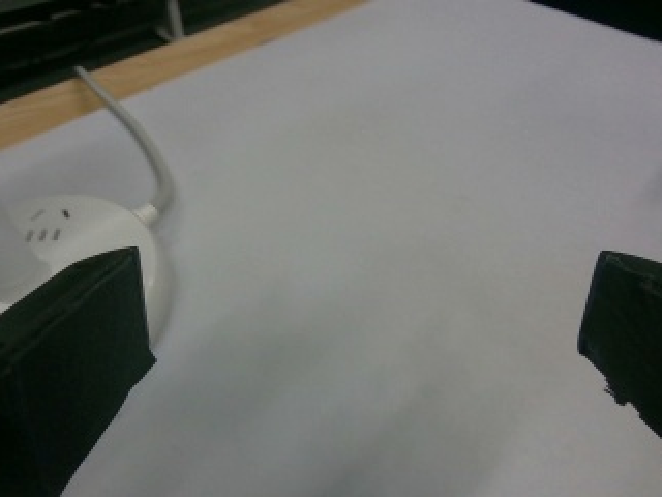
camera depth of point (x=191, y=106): 339 mm.
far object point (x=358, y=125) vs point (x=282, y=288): Point (x=358, y=125).
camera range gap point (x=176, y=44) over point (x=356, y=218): 164 mm.
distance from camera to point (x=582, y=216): 278 mm.
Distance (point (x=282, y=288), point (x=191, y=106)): 185 mm.
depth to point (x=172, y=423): 186 mm.
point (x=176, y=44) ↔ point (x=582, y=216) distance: 387 mm.
